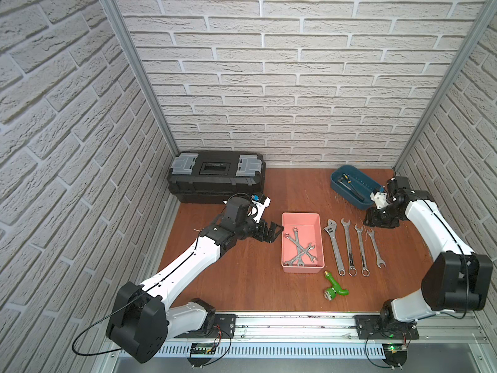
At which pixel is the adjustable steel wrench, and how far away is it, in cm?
(330, 229), 98.3 cm
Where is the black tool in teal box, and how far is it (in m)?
(344, 179), 1.170 m
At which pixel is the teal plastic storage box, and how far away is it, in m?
(348, 182), 1.155 m
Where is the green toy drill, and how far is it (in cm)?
(330, 293), 79.4 cm
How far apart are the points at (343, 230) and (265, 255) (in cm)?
35.5
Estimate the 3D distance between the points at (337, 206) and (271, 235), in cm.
48.0
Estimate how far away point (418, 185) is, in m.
1.092
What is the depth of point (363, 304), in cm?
80.9
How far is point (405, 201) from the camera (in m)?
0.613
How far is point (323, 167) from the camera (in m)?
1.232
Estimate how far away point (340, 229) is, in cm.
98.8
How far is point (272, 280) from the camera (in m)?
0.851
